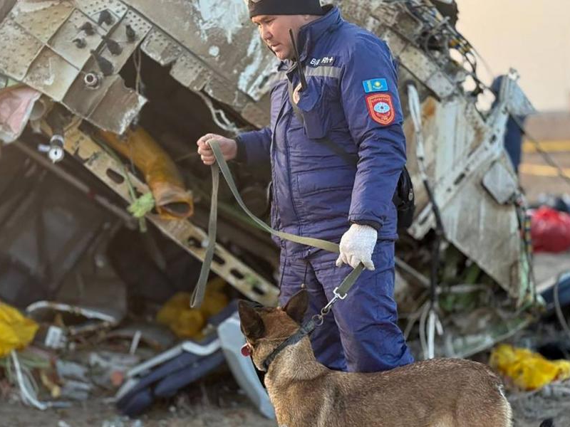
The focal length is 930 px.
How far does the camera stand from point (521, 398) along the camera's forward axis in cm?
537

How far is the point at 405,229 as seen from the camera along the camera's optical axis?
5265mm

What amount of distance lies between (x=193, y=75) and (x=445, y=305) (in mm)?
2312

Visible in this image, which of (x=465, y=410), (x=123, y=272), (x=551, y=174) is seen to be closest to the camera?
(x=465, y=410)

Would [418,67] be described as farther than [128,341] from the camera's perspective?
No

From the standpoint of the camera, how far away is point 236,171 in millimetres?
5426

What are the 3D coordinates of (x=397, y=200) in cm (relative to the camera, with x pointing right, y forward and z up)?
(47, 390, 6)

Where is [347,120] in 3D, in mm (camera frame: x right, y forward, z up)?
(240, 3588, 358)

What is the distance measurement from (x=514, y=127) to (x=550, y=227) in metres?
2.55

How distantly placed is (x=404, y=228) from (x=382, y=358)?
139 centimetres

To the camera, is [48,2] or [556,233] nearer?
[48,2]

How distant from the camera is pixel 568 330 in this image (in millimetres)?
6509

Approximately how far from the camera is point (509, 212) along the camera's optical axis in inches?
231

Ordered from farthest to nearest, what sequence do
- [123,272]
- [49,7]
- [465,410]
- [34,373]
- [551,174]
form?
[551,174]
[123,272]
[34,373]
[49,7]
[465,410]

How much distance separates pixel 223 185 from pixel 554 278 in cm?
343

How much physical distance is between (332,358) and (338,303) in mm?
391

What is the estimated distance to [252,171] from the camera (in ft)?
17.6

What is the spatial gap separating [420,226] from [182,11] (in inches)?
71.2

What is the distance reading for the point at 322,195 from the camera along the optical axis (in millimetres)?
3699

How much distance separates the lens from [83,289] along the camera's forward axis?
21.8ft

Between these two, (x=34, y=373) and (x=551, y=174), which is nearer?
(x=34, y=373)

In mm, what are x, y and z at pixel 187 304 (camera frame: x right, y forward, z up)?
(-690, 6610, -649)

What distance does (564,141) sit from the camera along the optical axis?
30080mm
